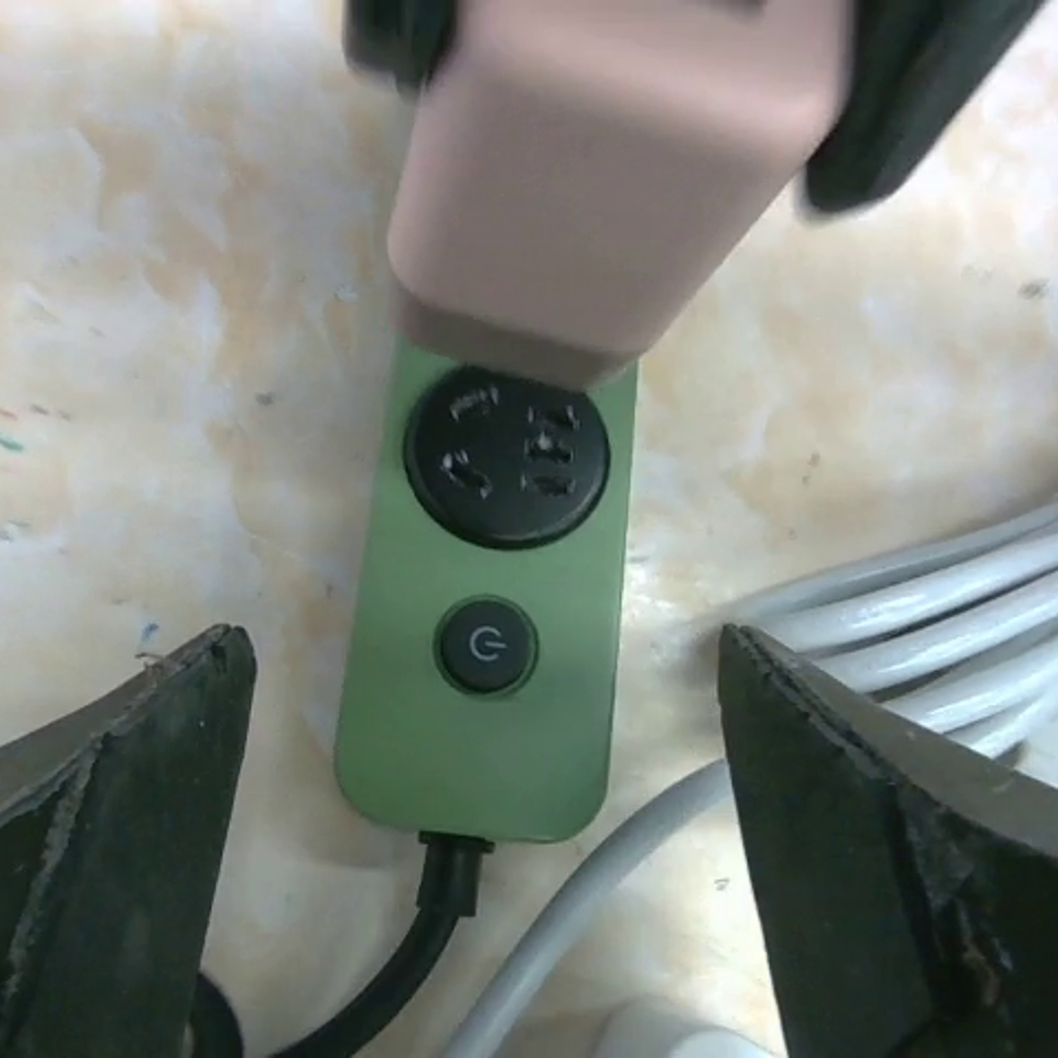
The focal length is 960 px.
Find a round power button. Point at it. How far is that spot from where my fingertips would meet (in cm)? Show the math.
Where the fingertips would meet: pixel (483, 653), depth ≈ 14.9 cm
Round power button: pixel (483, 638), depth ≈ 15.9 cm
Forward = object depth - fingertip depth = 15.9 - 14.9 = 1.0 cm
Right of the fingertips ≈ 0.0 cm
Down from the fingertips ≈ -0.1 cm
Distance = sqrt(forward^2 + right^2 + down^2) = sqrt(1.0^2 + 0.0^2 + (-0.1)^2) = 1.0 cm
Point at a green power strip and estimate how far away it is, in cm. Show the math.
Position in the image: (477, 704)
Edge pixels: (361, 584), (619, 610)
Size in the image = sqrt((619 - 361)^2 + (610 - 584)^2) = 259 px
Actual size ≈ 4.4 cm
Distance = focal length * actual size / size in the image = 960 * 4.4 / 259 = 16.3 cm
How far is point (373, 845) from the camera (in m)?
0.177
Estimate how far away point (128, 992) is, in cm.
9.9
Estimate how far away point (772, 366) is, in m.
0.213
